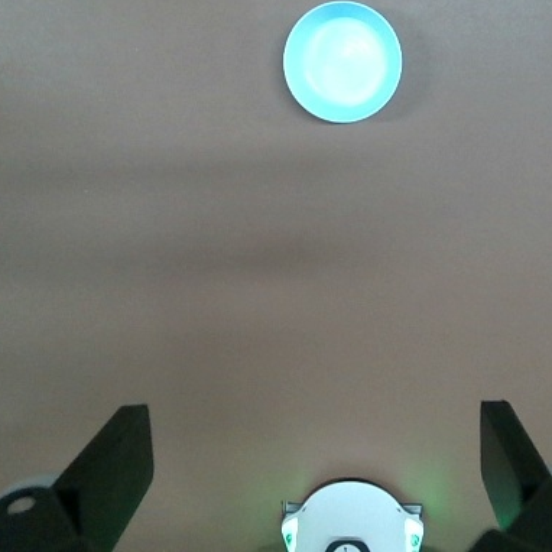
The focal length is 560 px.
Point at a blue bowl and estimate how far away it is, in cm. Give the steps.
Location: (341, 59)
Opposite edges: (342, 2), (342, 122)
Apparent size = 122 - 2 = 120 px
True size: about 12.2 cm
Depth = focal length * true size / apparent size = 560 * 12.2 / 120 = 56.9 cm
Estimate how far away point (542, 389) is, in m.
0.693
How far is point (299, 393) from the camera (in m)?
0.713
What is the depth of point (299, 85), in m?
0.594
